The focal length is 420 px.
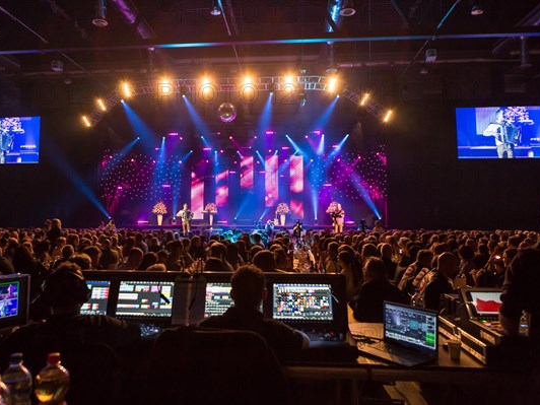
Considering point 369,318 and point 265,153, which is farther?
point 265,153

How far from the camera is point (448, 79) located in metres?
16.7

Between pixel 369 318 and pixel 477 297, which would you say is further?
pixel 369 318

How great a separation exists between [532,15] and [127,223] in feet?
57.5

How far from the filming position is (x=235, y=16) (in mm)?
12958

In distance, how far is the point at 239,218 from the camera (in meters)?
22.8

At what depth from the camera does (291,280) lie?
9.61ft

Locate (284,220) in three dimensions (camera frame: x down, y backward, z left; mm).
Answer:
(923, -21456, -733)

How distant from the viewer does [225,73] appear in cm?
1639

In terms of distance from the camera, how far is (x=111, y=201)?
19171mm

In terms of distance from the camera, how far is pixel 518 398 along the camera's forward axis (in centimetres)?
251

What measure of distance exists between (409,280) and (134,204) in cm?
1772

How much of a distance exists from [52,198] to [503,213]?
58.2 feet

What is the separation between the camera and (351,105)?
1769cm

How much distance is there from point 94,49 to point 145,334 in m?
7.75

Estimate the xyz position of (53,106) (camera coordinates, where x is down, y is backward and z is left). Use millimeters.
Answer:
(-4129, -17872, 9283)

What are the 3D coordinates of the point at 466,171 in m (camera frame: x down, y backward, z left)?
(-1.18, -16.17, -7.37)

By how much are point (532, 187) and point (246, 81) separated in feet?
37.1

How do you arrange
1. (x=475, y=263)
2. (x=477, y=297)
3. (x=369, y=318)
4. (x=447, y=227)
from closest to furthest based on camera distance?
1. (x=477, y=297)
2. (x=369, y=318)
3. (x=475, y=263)
4. (x=447, y=227)

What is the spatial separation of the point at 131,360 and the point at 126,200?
19.1m

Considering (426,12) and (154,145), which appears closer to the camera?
(426,12)

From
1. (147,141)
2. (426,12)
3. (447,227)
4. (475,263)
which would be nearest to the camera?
(475,263)

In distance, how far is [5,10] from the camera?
29.1 feet
